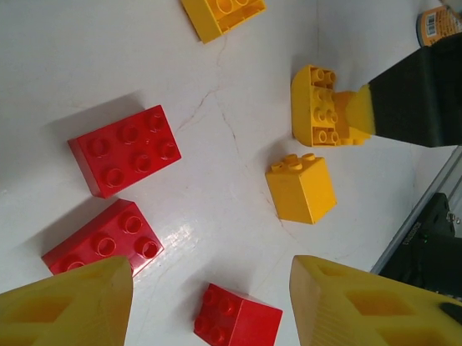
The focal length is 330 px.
Q: For the narrow red lego at [116, 155] to be kept by the crop, which half of the frame should be trimmed off, right or left?
A: right
Q: A vertical partition drawn in the image halfway between the glossy red brick at [233, 322] and the narrow red lego at [116, 155] splits the picture in two. Which part holds the glossy red brick at [233, 322]: right or left?
A: right
